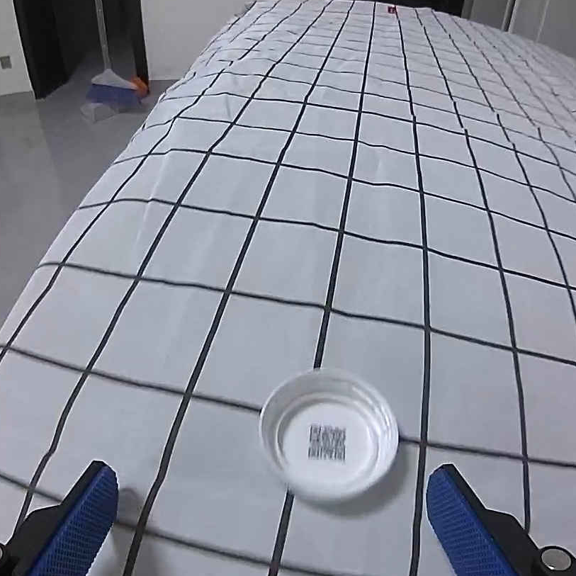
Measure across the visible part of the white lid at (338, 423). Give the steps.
True size ≈ 4.0 cm
Edges: (282, 479), (374, 388)
Apparent size = √((374 - 282)² + (479 - 388)²) = 129 px
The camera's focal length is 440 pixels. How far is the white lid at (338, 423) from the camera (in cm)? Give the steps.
Depth = focal length × true size / apparent size = 440 × 4.0 / 129 = 13.6 cm
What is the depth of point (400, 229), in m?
0.192
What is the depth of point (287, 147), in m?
0.231
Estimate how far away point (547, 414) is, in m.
0.137
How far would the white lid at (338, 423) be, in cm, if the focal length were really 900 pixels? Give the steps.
Depth = focal length × true size / apparent size = 900 × 4.0 / 129 = 27.9 cm
